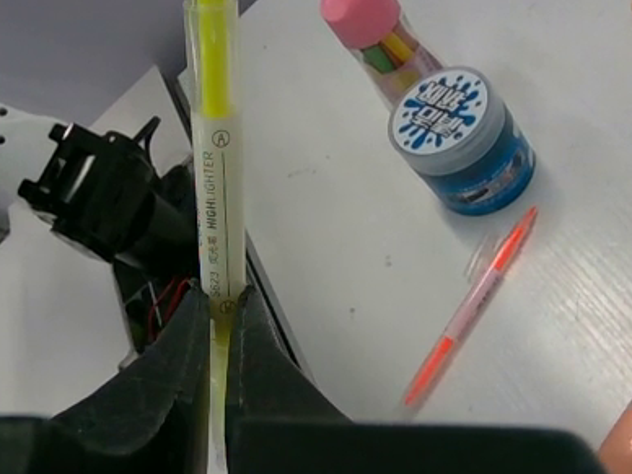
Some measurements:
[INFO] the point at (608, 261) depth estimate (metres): 0.352
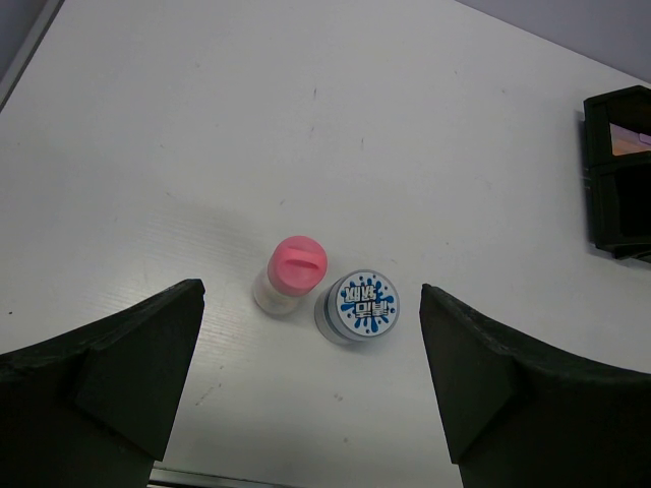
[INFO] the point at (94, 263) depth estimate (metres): 0.369
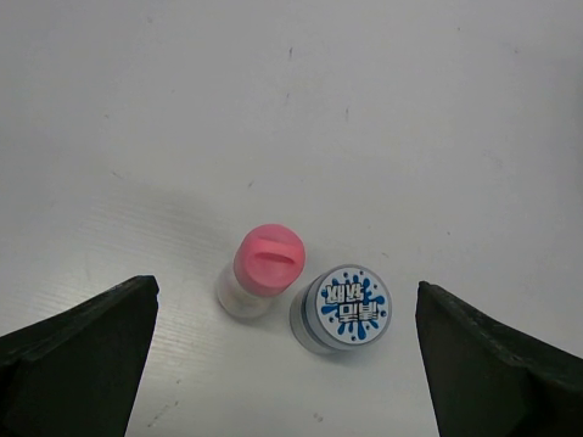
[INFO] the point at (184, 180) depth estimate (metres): 0.427
